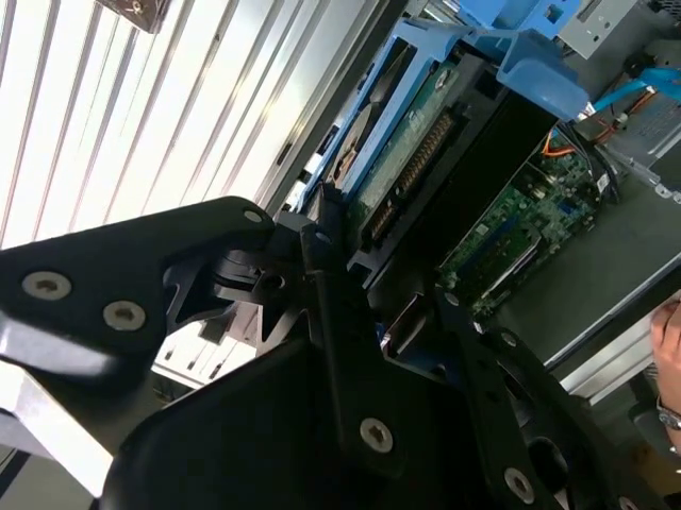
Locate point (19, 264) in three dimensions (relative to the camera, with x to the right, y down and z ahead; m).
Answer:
(-0.052, 0.002, 0.068)

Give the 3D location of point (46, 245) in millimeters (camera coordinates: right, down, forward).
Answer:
(-51, -1, 73)

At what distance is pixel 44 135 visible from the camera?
51.3cm

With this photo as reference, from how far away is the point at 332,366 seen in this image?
0.074 metres

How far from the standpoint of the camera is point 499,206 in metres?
0.518

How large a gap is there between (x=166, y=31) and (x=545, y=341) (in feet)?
1.766

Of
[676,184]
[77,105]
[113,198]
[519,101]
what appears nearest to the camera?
[519,101]

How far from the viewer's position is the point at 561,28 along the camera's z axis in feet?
0.935

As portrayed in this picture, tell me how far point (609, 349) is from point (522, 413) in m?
0.674

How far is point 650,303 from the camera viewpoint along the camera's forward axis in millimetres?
393

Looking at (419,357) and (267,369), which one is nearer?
(267,369)

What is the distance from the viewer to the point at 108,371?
0.208ft

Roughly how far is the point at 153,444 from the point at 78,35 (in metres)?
0.544

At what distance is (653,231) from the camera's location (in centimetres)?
42.1

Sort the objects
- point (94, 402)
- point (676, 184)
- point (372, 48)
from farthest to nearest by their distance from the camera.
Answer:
point (372, 48), point (676, 184), point (94, 402)

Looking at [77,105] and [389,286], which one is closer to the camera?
[389,286]

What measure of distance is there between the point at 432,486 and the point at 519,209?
505mm

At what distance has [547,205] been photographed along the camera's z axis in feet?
1.687

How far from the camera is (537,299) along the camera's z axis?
530 millimetres

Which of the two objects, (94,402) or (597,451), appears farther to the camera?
(597,451)

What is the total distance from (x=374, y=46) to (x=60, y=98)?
0.369 meters

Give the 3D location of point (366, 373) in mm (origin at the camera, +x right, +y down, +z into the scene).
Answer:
(5, 22, 75)

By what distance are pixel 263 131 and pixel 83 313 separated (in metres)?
0.466
